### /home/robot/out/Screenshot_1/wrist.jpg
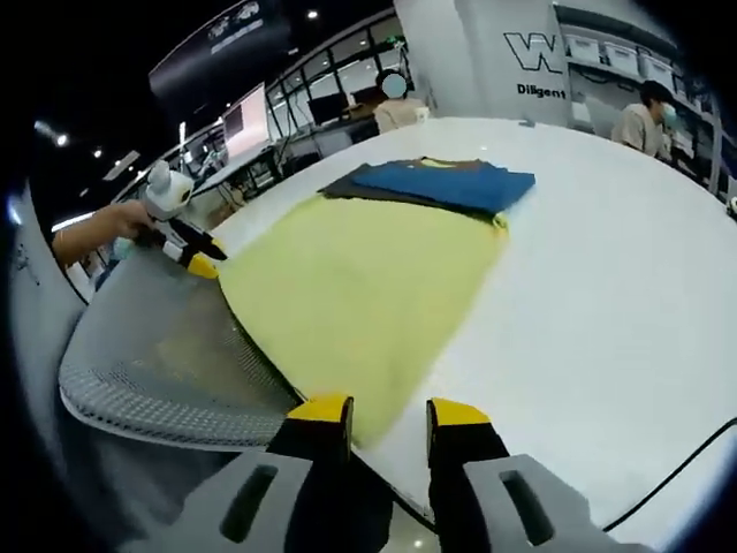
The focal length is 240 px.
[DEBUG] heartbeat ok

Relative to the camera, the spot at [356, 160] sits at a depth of 0.603 m.
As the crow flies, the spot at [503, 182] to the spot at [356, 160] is 0.442 m.
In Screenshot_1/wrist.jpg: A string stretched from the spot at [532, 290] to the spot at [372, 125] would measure 2.498 m.
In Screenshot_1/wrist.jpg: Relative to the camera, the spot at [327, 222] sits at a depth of 0.343 m.
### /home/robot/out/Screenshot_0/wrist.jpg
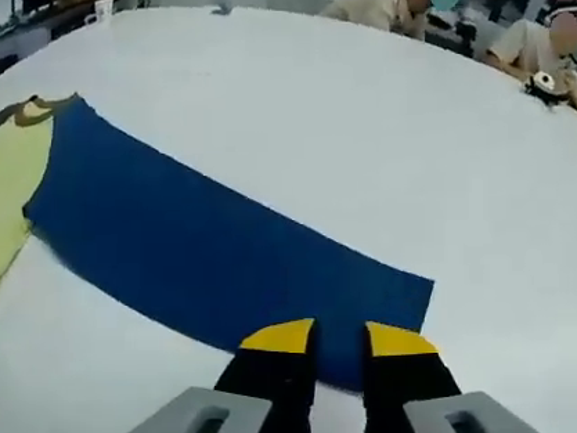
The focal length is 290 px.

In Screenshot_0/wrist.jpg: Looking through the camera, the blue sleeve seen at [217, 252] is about 0.188 m away.
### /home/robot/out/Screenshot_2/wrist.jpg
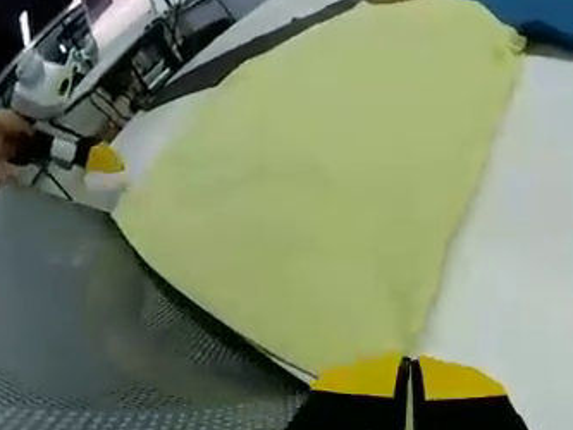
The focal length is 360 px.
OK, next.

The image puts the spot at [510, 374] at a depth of 0.104 m.
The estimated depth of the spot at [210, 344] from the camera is 0.199 m.
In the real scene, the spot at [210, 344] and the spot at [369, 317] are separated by 0.098 m, point to point.
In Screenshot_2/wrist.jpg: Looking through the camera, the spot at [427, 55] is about 0.254 m away.
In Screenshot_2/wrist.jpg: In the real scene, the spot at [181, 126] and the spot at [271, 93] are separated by 0.157 m, point to point.
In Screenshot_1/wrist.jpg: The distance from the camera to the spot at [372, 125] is 2.042 m.
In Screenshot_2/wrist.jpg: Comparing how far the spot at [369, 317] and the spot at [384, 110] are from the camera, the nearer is the spot at [369, 317].
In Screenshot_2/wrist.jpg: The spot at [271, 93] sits 0.357 m from the camera.
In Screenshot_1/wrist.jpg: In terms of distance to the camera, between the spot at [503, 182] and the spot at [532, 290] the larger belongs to the spot at [503, 182].
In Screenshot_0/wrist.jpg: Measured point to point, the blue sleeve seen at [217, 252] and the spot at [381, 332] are 0.121 m apart.
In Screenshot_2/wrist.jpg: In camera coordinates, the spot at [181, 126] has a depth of 0.455 m.
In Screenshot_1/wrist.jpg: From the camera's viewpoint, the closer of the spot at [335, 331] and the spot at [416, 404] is the spot at [416, 404].
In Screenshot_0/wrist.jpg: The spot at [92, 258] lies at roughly 0.170 m from the camera.
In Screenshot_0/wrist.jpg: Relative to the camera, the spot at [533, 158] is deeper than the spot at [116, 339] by 0.184 m.
